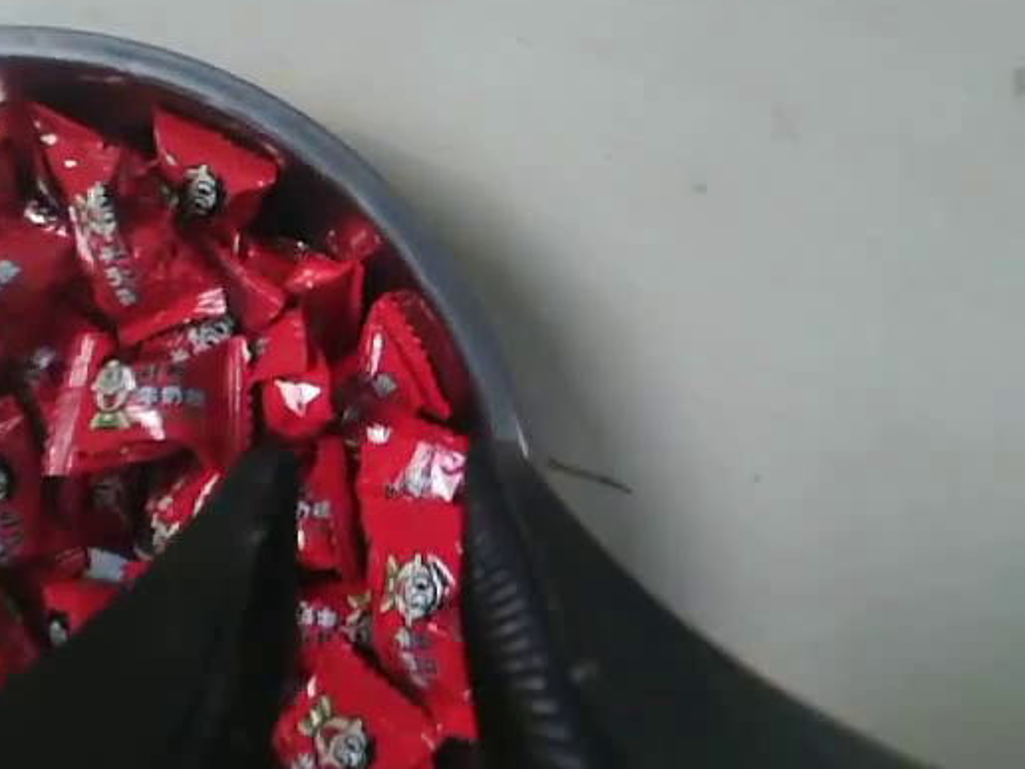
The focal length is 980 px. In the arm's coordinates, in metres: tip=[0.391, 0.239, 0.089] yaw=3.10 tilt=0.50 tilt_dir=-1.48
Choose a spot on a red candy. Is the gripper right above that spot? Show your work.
Red candy: at (346, 718)
Where the gripper would land: (403, 458)
Offset right in the picture ≈ -0.011 m
Offset up in the picture ≈ -0.050 m
Picture right, in the arm's axes = (cos(yaw), sin(yaw)) = (cos(3.10), sin(3.10)) = (-0.999, 0.042)
Picture up, in the arm's axes = (-sin(yaw), cos(yaw)) = (-0.042, -0.999)
Move = offset right × picture right + offset up × picture up = -0.011 × (-0.999, 0.042) + (-0.050) × (-0.042, -0.999) = (0.013, 0.049) m
Goal = tip + move = (0.391, 0.239) + (0.013, 0.049) = (0.404, 0.288) m
Distance to move = √(0.013² + 0.049²) = 0.051 m
Lined up (within 0.02 m)? 0.051 ≥ 0.02, so no
